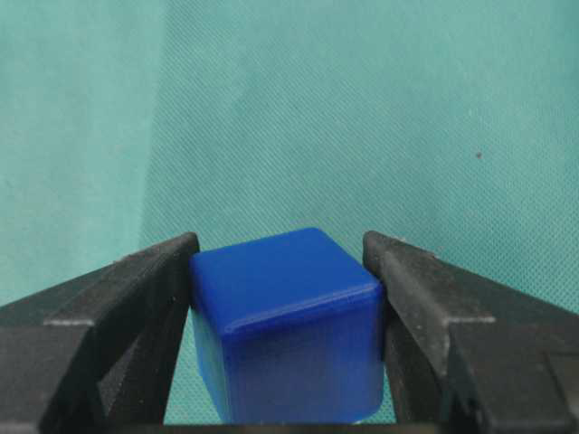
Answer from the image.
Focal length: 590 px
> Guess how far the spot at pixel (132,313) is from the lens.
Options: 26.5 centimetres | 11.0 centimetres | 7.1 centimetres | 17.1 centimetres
11.0 centimetres
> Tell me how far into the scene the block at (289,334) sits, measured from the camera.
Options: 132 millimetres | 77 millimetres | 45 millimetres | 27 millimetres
132 millimetres
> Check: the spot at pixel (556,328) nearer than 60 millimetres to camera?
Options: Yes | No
No
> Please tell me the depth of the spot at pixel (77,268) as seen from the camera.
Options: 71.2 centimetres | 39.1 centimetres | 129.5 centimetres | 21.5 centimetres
21.5 centimetres
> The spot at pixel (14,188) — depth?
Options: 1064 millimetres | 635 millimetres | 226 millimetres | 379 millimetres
226 millimetres
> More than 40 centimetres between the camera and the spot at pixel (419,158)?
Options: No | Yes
No
